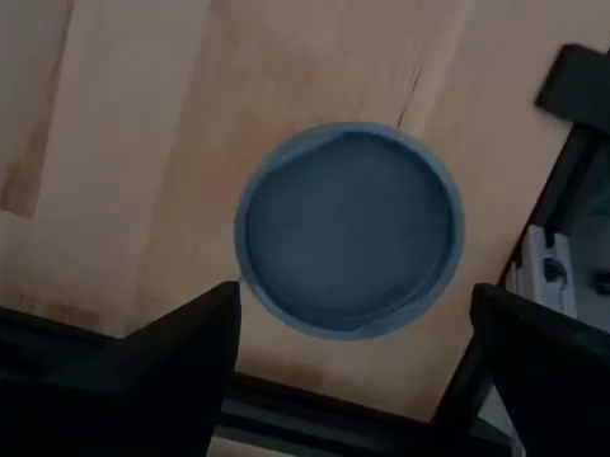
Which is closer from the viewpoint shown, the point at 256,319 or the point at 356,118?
the point at 356,118

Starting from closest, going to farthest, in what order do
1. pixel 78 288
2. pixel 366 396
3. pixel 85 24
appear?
pixel 85 24
pixel 78 288
pixel 366 396

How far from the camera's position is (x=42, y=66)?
16.0cm

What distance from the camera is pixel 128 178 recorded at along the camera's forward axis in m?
0.17

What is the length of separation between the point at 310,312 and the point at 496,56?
12.7 cm

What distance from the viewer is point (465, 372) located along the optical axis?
201 mm

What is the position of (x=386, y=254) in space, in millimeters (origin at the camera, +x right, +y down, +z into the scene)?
(25, 8, 126)

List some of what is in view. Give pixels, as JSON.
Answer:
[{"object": "lone can", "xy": [348, 229]}]

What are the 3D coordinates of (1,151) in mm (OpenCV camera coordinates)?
(-120, -31, 169)

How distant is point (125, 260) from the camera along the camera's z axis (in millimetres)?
183

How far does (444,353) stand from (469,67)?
0.13 meters

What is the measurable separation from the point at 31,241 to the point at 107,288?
3.6cm

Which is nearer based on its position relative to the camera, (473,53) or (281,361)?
(473,53)

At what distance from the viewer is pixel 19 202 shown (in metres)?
0.17

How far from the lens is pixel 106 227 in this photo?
0.586 feet

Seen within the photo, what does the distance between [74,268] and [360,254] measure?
0.431ft

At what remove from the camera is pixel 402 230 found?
12.3 centimetres

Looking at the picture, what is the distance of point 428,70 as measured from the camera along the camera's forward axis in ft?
0.54
